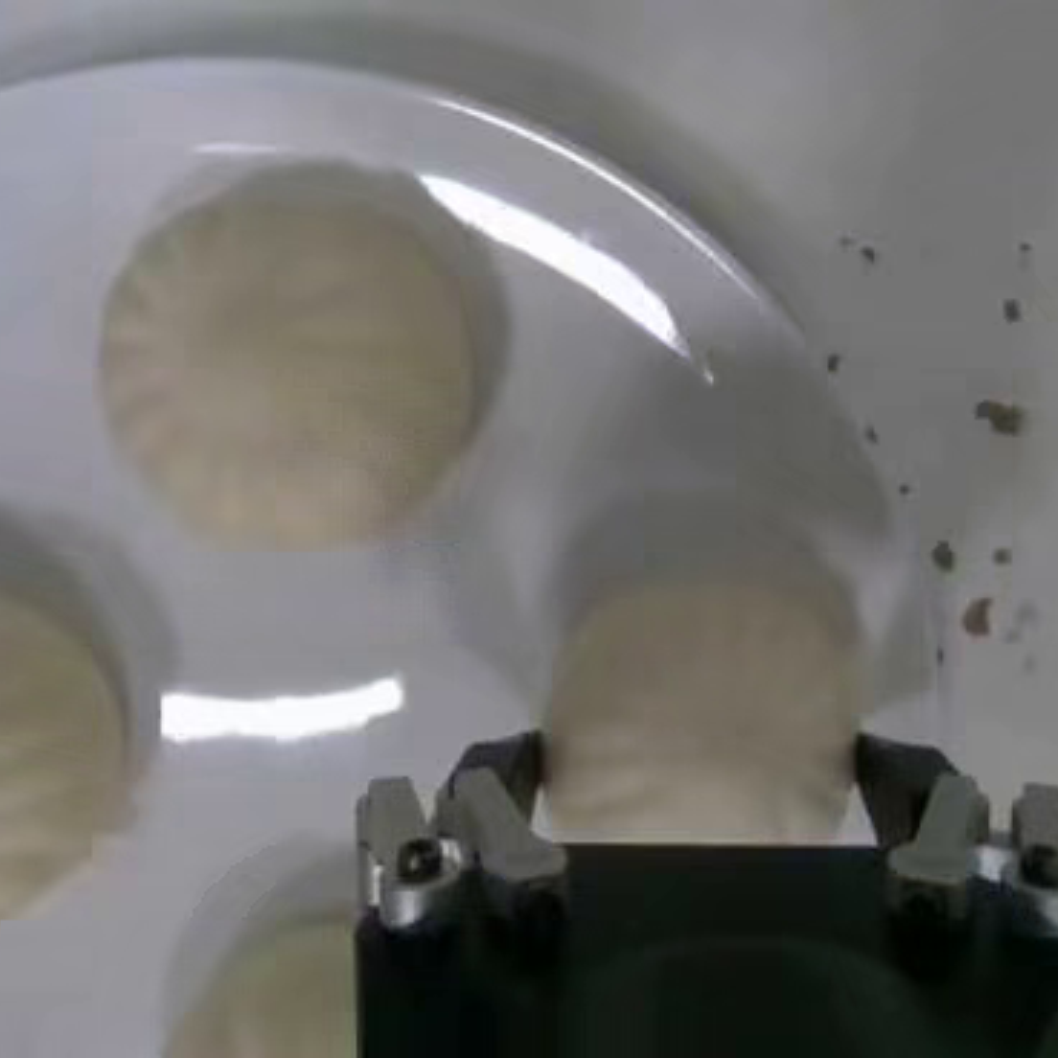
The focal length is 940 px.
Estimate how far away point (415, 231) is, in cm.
22.4
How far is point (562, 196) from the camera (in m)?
0.227
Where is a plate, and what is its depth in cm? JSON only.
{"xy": [587, 277], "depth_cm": 23.3}
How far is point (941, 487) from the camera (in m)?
0.262
